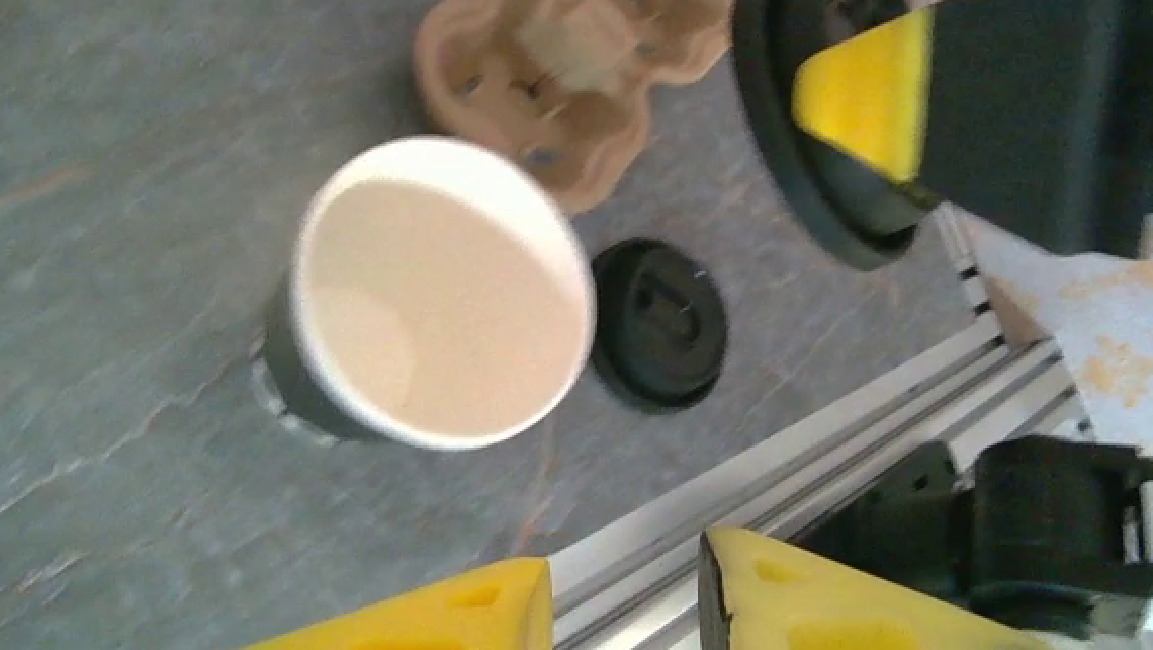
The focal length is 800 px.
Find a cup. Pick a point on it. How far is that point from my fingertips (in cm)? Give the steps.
Where the fingertips would meet: at (625, 574), depth ~ 9.4 cm
Cup: at (415, 252), depth ~ 26.1 cm
Forward = object depth - fingertip depth = 26.1 - 9.4 = 16.7 cm
Right of the fingertips ~ -6.7 cm
Down from the fingertips ~ -4.4 cm
Total distance = sqrt(forward**2 + right**2 + down**2) = sqrt(16.7**2 + (-6.7)**2 + (-4.4)**2) = 18.5 cm
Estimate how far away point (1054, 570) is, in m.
0.325
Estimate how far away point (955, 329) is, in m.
0.577
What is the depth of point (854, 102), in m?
0.175
